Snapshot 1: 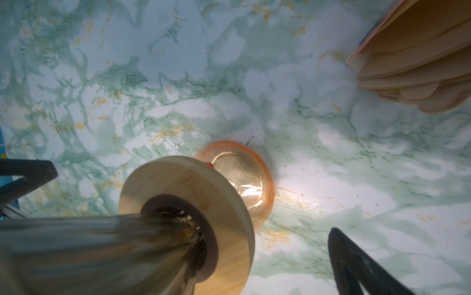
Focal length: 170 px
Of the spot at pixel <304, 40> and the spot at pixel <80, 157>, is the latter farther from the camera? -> Yes
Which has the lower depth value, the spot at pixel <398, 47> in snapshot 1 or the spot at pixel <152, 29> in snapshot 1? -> spot at pixel <398, 47> in snapshot 1
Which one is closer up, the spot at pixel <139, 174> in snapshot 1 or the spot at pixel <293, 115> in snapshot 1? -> spot at pixel <139, 174> in snapshot 1
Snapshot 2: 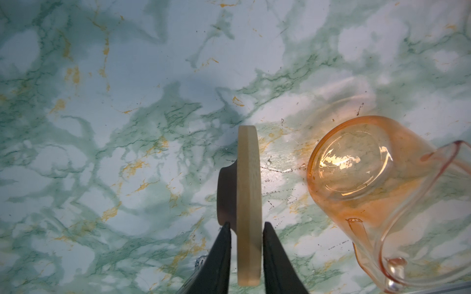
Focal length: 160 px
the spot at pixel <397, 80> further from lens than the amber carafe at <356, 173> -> No
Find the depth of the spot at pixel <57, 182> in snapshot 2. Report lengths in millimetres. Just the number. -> 178
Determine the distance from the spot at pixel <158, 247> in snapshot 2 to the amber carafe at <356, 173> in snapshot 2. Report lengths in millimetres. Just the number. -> 250
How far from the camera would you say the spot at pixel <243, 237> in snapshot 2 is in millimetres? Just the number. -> 81
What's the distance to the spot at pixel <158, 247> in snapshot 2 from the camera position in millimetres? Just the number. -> 208
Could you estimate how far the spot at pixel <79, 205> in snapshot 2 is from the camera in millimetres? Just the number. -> 187
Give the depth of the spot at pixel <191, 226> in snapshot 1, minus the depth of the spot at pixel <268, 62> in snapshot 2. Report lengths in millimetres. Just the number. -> -45
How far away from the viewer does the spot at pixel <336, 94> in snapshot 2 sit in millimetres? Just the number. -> 155
